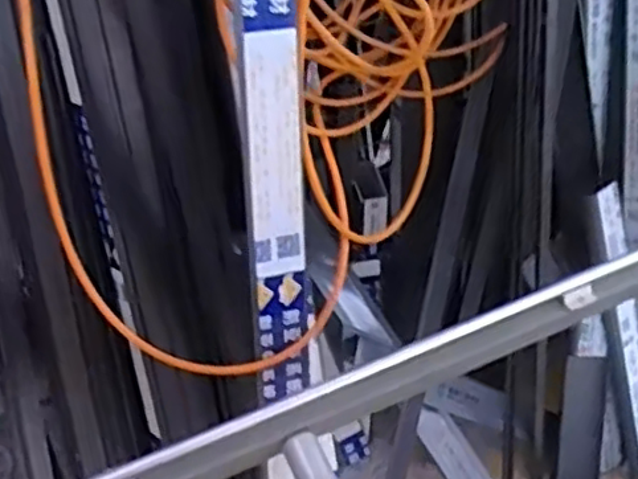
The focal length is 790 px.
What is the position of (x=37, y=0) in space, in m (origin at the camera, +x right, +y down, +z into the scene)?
(-0.342, -0.291, 0.940)

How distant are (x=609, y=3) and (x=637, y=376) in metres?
0.684

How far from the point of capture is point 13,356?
130.1 centimetres

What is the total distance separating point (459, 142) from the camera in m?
1.253

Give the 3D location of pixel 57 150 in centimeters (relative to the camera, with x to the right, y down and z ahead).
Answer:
(-34.3, -11.8, 103.0)

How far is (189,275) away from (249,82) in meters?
0.487

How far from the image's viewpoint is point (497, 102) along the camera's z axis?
1.233 metres

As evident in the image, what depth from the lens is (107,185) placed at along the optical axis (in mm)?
1089

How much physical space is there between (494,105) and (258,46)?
1.800ft

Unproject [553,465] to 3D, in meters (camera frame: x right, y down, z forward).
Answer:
(0.450, 0.430, 1.566)

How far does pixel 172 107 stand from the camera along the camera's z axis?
112.9 cm

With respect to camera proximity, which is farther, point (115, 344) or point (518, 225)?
point (518, 225)

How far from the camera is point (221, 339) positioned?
1.272 meters

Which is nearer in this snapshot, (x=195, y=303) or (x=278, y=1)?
(x=278, y=1)

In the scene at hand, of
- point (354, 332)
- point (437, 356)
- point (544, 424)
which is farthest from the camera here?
point (544, 424)

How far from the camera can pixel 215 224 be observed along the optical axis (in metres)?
1.229

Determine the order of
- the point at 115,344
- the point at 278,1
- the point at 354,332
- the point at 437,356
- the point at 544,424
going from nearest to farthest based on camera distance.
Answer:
the point at 278,1
the point at 437,356
the point at 115,344
the point at 354,332
the point at 544,424

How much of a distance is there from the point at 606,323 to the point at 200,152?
0.805 meters

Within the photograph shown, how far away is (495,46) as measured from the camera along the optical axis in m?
1.158

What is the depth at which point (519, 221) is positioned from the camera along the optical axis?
1342mm

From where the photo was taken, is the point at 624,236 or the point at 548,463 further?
the point at 548,463

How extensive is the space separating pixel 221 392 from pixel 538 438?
0.660 m

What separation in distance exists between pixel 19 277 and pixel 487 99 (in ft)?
2.566
